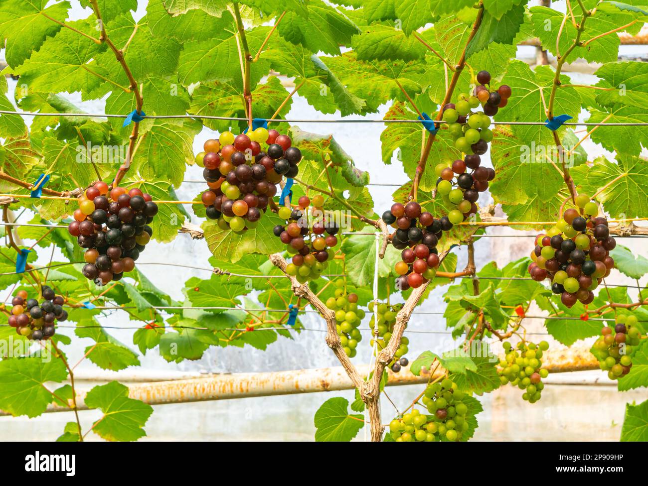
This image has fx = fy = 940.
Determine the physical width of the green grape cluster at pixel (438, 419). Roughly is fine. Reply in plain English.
Approximately 11 cm.
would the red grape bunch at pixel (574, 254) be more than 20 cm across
No.
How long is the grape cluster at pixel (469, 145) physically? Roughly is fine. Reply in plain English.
Maybe 22 cm.
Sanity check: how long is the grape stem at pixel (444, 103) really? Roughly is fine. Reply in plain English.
That's around 30 cm.
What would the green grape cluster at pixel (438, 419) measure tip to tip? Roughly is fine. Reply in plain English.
Approximately 16 cm.
